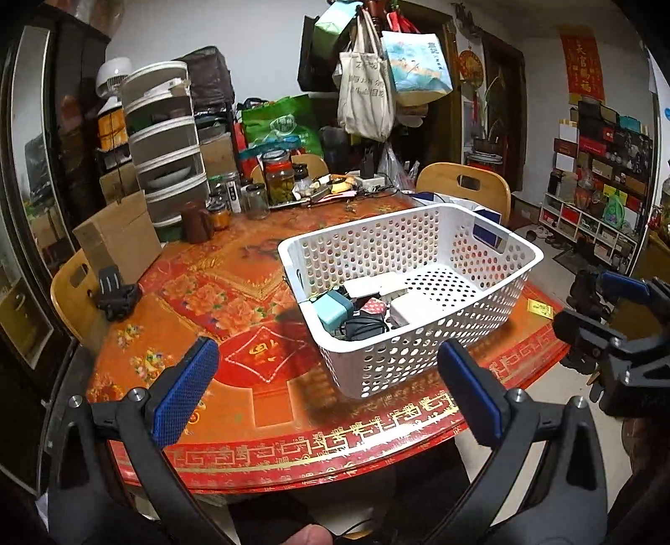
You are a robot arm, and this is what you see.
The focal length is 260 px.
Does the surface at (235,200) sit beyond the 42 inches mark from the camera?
no
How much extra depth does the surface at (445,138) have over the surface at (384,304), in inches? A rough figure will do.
Just about 67 inches.
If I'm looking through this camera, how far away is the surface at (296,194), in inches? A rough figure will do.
34 inches, roughly.
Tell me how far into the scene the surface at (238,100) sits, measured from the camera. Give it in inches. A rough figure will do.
About 52 inches.
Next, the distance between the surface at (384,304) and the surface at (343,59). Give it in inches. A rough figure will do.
Roughly 42 inches in a straight line.
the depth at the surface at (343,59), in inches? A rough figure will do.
That's 34 inches.
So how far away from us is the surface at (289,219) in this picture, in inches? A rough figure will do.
Roughly 31 inches from the viewpoint.
